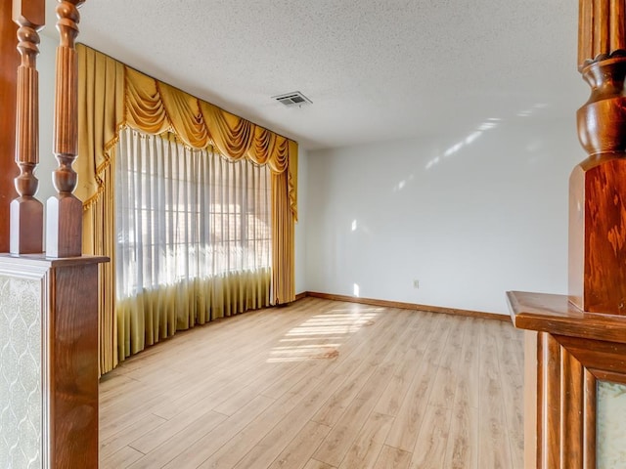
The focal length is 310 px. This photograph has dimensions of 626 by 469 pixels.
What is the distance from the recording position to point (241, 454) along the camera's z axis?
1.59m

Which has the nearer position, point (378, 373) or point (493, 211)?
point (378, 373)

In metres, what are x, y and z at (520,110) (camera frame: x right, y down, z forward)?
(2.23, -1.32, 3.34)

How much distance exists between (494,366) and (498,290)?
1.64 meters

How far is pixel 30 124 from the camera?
1.10 meters

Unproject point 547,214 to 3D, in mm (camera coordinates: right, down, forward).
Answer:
(2814, -241, 3752)

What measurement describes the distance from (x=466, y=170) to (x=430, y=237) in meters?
1.00

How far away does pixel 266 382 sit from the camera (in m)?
2.33

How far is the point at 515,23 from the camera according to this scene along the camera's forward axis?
194 centimetres

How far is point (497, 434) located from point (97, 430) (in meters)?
1.96

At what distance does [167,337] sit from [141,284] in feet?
2.18

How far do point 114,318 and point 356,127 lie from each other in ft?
10.8

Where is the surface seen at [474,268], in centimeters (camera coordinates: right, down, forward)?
(213, 44, 411)

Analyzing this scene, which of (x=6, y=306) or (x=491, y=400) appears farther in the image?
(x=491, y=400)

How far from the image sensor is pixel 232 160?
3654 millimetres

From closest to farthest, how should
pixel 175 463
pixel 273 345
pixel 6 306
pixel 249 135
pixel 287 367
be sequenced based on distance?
pixel 6 306 → pixel 175 463 → pixel 287 367 → pixel 273 345 → pixel 249 135

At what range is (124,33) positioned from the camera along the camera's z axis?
206 centimetres

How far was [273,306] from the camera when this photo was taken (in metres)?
4.52

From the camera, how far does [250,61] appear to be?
7.82 feet

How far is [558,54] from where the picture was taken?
89.1 inches

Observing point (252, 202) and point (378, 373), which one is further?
point (252, 202)

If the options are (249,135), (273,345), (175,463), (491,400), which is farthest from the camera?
(249,135)

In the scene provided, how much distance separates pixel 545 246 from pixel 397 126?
7.56 feet
